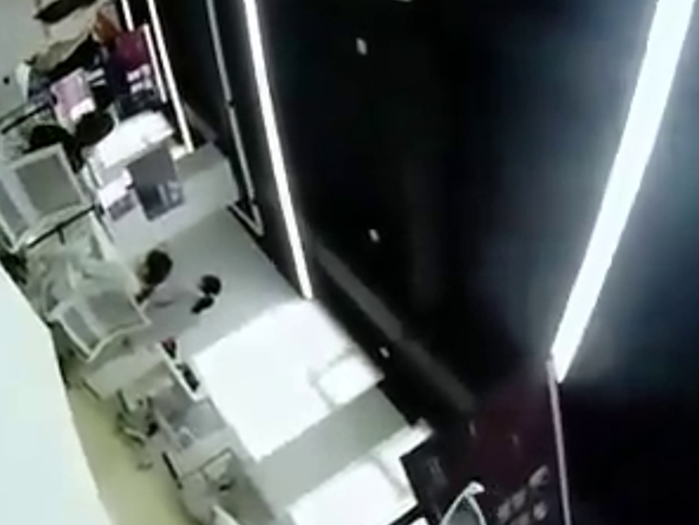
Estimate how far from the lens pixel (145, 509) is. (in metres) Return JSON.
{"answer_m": 3.294}
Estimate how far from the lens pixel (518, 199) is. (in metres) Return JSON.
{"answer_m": 2.552}
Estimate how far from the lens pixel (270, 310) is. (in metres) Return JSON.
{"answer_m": 6.123}
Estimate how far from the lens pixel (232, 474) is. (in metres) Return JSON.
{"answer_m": 4.653}
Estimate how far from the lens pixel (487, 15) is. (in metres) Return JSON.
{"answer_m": 2.071}
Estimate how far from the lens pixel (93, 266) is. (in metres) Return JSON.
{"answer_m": 2.844}
